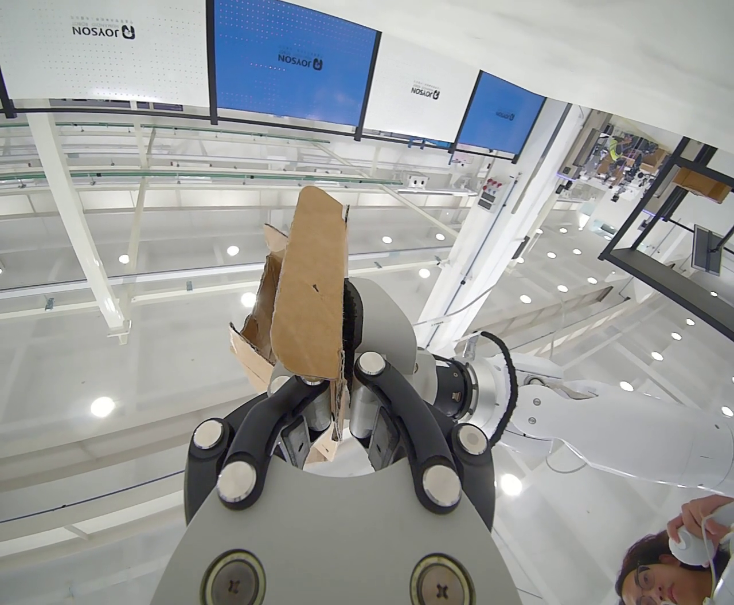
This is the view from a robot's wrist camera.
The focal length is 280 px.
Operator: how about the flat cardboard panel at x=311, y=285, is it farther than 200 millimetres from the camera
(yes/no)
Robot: No.
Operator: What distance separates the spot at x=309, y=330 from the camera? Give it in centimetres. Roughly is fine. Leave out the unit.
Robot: 9
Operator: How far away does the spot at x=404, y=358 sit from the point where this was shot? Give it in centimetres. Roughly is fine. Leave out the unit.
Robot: 10
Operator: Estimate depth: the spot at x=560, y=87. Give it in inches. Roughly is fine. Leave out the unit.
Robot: 15
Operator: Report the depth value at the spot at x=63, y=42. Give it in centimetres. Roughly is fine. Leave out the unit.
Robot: 152
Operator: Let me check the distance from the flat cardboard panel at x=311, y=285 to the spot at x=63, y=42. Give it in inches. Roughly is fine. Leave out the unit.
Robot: 108
